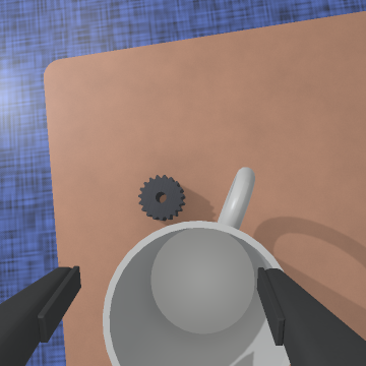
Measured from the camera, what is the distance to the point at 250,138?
26.0 centimetres

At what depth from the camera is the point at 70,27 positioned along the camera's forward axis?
0.935ft

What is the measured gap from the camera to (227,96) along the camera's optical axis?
26.6 cm

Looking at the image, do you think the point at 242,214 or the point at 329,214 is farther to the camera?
the point at 329,214

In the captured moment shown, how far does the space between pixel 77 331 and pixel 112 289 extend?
0.438ft

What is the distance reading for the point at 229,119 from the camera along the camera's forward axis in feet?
0.865

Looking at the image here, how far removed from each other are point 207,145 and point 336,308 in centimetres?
15.4

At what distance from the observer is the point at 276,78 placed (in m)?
0.265

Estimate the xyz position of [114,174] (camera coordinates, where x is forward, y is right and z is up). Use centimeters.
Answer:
(26.5, -5.4, 0.7)

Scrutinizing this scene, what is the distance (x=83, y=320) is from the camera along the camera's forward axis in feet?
0.826

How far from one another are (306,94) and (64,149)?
0.198 metres

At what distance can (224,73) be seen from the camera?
26.9 cm

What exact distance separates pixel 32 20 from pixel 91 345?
0.270 metres

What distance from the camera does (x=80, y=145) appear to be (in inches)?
10.63

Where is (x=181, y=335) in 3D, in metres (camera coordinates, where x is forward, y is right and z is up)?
(0.230, -0.001, -0.105)
